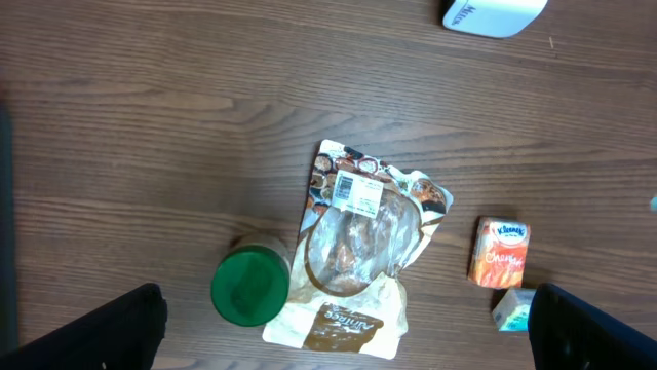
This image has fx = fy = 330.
nearest to cam (the green lid|the white scanner): The green lid
width (the green lid): 0.063 m
range the white scanner at column 494, row 19 to the green lid at column 249, row 288: 0.359 m
